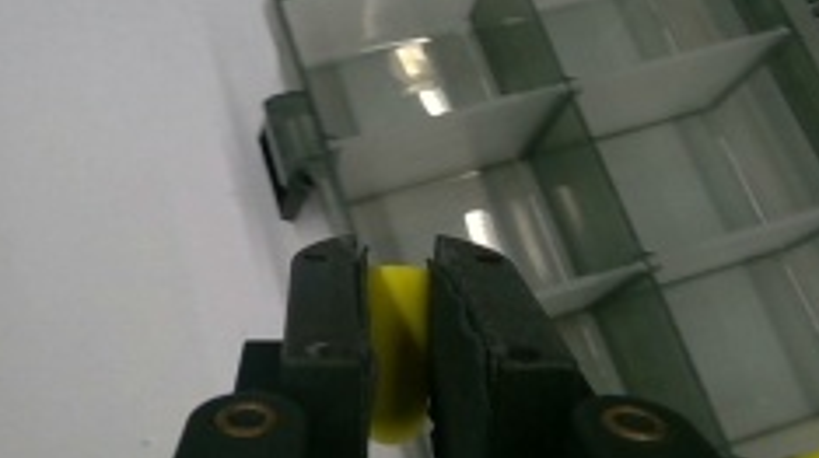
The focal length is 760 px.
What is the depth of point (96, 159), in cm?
22.4
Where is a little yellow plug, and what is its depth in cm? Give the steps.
Location: (397, 284)
Edge pixels: (399, 267), (399, 442)
Span in pixels = 442 − 267 = 175 px
Actual span ≈ 2.0 cm
Distance from the camera = focal length × actual span ÷ span in pixels = 760 × 2.0 ÷ 175 = 8.7 cm
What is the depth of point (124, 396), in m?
0.20
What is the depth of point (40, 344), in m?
0.21
